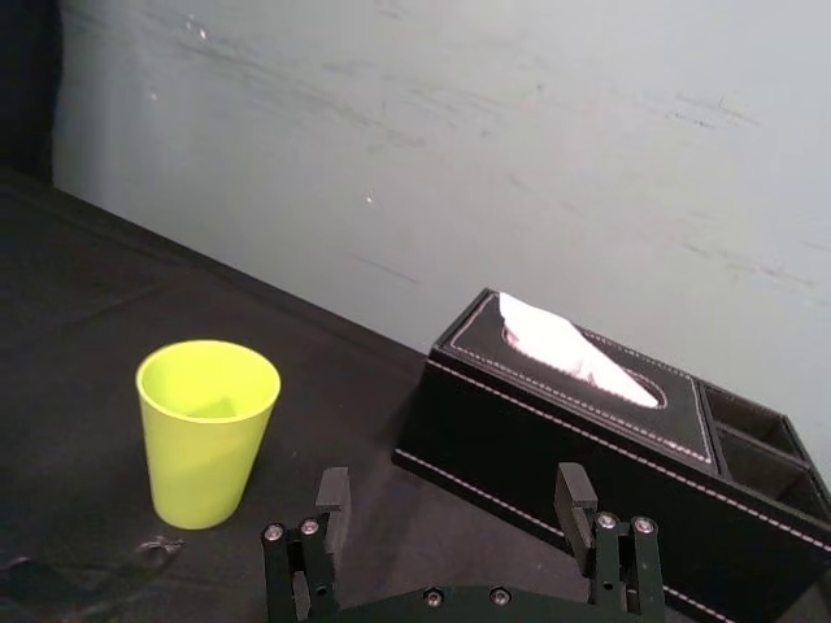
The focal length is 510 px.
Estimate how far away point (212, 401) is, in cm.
27.9
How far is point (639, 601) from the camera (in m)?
0.13
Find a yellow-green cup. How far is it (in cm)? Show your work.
Position in the image: (209, 392)
Edges: (203, 340), (226, 518)
Size in pixels = sqrt((226 - 203)^2 + (518 - 340)^2) = 179 px
Real size: about 9.5 cm
Distance = focal length * real size / size in pixels = 510 * 9.5 / 179 = 27.1 cm
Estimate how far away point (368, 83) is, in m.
0.67
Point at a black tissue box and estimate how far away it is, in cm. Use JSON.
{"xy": [710, 464], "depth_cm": 27.7}
